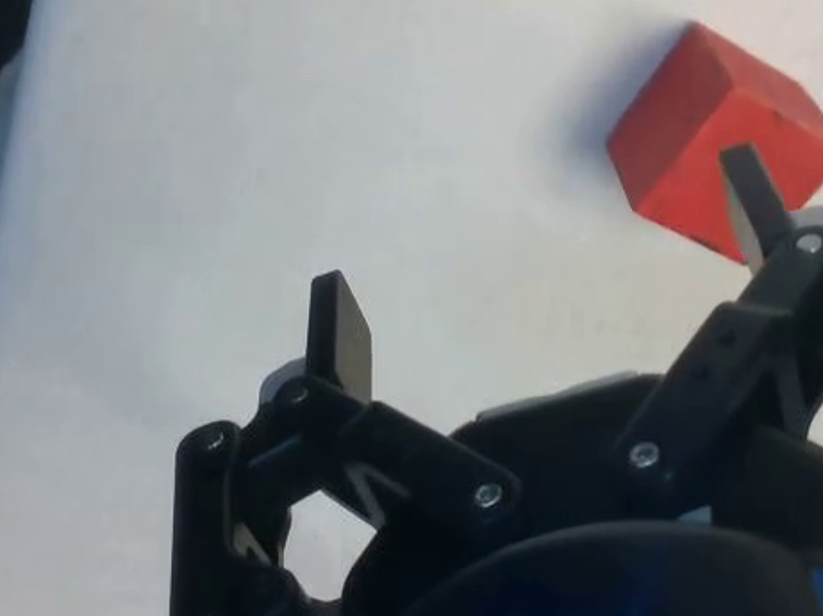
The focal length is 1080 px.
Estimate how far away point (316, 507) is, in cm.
50.1
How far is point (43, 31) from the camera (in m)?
0.351
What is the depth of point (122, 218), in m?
0.397
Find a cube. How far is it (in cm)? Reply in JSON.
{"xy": [713, 118], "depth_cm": 33.1}
